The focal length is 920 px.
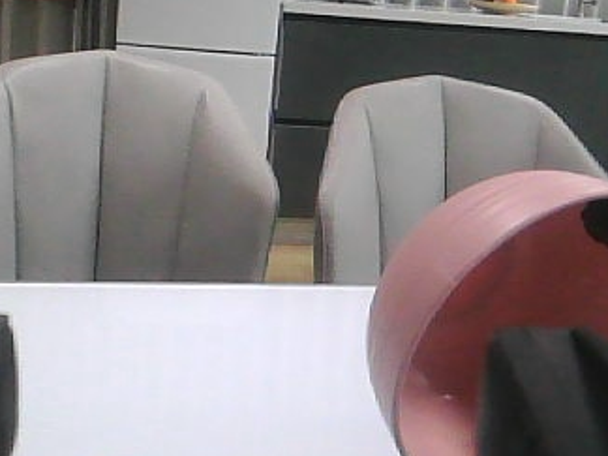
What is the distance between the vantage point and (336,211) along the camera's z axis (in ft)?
4.200

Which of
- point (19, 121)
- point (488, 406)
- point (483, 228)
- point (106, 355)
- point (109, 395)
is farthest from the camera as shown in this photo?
point (19, 121)

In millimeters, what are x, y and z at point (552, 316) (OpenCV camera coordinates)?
(103, 36, 395)

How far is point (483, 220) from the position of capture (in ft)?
1.025

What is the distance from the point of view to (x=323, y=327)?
822 millimetres

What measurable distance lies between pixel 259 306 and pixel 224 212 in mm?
455

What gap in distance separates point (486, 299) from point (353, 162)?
0.947 metres

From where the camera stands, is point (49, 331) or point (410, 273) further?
point (49, 331)

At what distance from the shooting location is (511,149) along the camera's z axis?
1428 millimetres

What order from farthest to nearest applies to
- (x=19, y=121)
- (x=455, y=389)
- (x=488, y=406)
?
(x=19, y=121)
(x=455, y=389)
(x=488, y=406)

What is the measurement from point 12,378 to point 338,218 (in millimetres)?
1175

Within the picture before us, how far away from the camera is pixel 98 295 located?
2.755 feet

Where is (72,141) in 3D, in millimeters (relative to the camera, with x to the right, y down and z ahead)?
(-334, -124, 1306)

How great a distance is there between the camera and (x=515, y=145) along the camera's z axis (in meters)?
1.428

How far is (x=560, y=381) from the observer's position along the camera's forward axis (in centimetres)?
10.6

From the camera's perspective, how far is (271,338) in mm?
790

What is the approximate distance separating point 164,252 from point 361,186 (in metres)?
0.301

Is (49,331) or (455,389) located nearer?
(455,389)

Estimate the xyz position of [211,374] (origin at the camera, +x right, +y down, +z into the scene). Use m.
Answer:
(-0.072, 0.112, 0.714)

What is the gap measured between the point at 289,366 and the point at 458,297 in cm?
36.9

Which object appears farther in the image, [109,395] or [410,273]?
[109,395]

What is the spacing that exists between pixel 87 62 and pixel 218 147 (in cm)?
23.8

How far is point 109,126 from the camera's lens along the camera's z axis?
4.374ft
